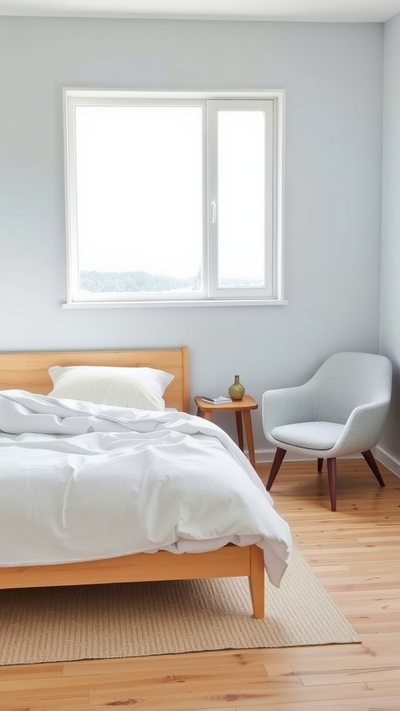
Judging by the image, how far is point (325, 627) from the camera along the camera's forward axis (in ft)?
9.18

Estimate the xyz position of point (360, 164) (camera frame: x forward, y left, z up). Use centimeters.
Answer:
(483, -95, 114)

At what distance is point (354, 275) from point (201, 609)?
2.59 meters

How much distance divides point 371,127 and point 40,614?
3.36 meters

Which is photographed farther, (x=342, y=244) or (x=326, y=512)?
(x=342, y=244)

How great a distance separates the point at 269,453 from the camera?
16.2ft

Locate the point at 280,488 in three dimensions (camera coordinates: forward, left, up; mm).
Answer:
(4449, -438, -726)

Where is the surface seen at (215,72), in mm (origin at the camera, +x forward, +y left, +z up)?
(4648, -89, 1615)

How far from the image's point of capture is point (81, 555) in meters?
2.72

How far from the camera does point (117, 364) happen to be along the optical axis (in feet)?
15.4

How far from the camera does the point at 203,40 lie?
4.62 meters

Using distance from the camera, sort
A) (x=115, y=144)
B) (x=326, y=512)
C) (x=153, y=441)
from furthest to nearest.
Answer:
(x=115, y=144)
(x=326, y=512)
(x=153, y=441)

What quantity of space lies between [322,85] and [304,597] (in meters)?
3.02

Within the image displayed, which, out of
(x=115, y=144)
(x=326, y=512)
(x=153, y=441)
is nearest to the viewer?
(x=153, y=441)

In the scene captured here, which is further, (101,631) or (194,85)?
(194,85)

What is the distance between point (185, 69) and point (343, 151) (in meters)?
1.03

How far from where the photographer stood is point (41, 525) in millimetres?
2725

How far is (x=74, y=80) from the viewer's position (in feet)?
15.0

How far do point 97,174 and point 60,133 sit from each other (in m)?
0.33

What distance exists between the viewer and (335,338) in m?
4.93

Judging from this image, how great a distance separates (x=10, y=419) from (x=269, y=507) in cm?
125

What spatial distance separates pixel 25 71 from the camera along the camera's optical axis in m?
4.53
